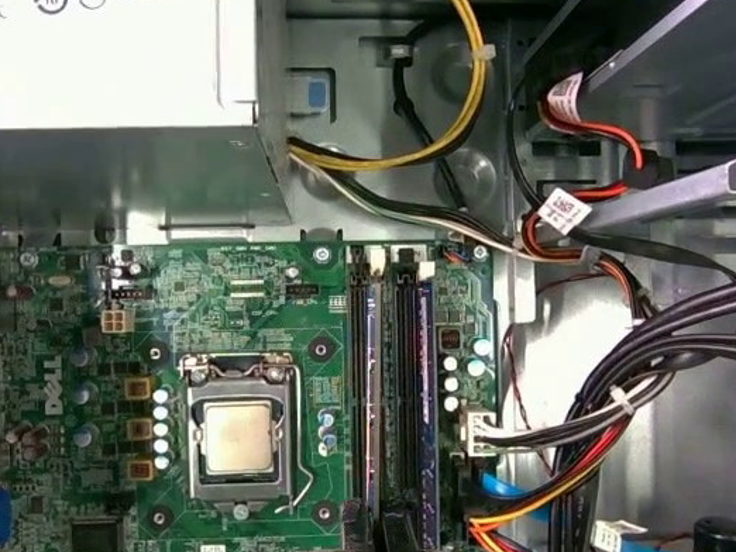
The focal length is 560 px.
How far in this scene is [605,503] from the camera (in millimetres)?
279

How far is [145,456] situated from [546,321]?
0.655 feet

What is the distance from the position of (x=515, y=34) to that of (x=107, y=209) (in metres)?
0.20

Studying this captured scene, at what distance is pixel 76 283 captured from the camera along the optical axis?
246 mm

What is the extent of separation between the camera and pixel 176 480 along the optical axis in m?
0.24

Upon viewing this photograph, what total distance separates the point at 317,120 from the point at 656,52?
5.73 inches

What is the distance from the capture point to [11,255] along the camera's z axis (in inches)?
9.60

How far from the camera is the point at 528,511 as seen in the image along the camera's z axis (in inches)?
8.64

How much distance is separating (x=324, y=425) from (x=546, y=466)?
0.10 meters

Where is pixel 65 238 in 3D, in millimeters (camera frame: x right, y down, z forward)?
(-142, -18, 255)

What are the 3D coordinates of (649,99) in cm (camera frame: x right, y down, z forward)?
(10.6, -6.7, 21.9)

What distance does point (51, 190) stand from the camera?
0.17m

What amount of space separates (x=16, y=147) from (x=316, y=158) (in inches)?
5.19

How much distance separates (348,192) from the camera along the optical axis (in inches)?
9.84

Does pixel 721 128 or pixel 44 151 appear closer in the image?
pixel 44 151

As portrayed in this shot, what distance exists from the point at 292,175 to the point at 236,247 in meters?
0.04

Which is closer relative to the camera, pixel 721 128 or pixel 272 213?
pixel 272 213

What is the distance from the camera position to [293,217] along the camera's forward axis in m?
0.27

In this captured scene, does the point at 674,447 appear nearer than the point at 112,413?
No

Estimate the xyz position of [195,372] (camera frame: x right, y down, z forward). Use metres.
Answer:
(-0.078, 0.043, 0.246)

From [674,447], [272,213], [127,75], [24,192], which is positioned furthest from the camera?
[674,447]

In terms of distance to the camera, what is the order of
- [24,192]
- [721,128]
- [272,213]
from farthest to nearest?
[721,128] > [272,213] > [24,192]

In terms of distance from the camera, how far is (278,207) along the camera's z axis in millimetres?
216
